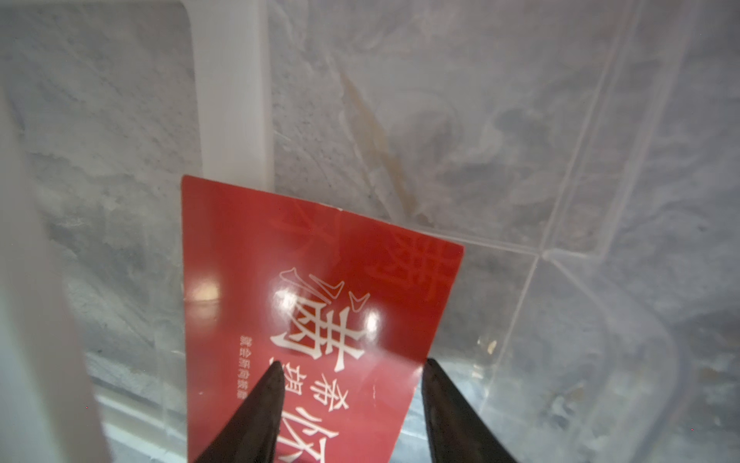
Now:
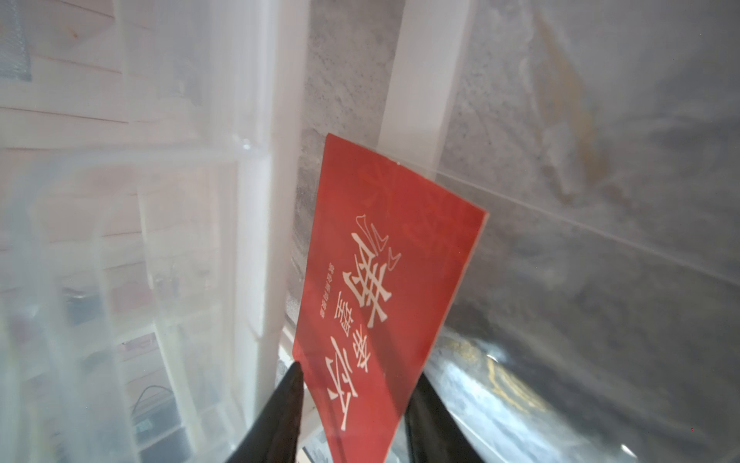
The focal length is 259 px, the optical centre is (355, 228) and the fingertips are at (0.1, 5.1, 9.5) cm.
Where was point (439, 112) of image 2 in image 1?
[271, 154]
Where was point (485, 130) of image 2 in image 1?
[323, 174]
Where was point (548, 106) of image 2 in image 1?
[367, 153]
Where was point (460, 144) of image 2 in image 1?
[304, 187]
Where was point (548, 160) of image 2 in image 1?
[377, 197]
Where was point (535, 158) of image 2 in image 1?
[367, 196]
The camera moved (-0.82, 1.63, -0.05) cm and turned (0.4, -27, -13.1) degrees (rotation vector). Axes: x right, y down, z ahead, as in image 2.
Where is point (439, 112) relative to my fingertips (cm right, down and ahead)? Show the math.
In image 1: (271, 154)
Lens distortion: small
Corrected for the turn = (271, 154) rotated by (-0.4, 27, 13.1) degrees = (413, 155)
Disparity in y = 155 - 112 = 43 px
Pixels from centre = 155 - 228 = -73 px
Depth = (focal length · move down - pixels from centre · move ahead) / disparity = (259 · 1.63 - (-73) · (-0.05)) / 43 = (422.17 - 3.65) / 43 = 418.52 / 43 = 9.7 cm
Right of the camera ≈ 3.2 cm
Down from the camera ≈ -4.0 cm
From the fingertips = (right, down, depth) - fingertips = (3.2, -4.0, 9.7) - (0.1, 5.1, 9.5) = (3.1, -9.1, 0.2) cm
Is that point where the fingertips would close? no
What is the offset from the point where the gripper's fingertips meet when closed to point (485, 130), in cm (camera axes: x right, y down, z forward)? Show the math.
In image 1: (323, 174)
Lens distortion: small
Corrected for the turn = (323, 174) rotated by (-0.4, 27, 13.1) degrees = (462, 181)
Disparity in y = 181 - 130 = 51 px
Pixels from centre = 181 - 228 = -47 px
Depth = (focal length · move down - pixels from centre · move ahead) / disparity = (259 · 1.63 - (-47) · (-0.05)) / 51 = (422.17 - 2.35) / 51 = 419.82 / 51 = 8.2 cm
Right of the camera ≈ 4.2 cm
Down from the camera ≈ -2.9 cm
From the fingertips = (right, down, depth) - fingertips = (4.2, -2.9, 8.2) - (0.1, 5.1, 9.5) = (4.1, -8.0, -1.3) cm
Is that point where the fingertips would close? no
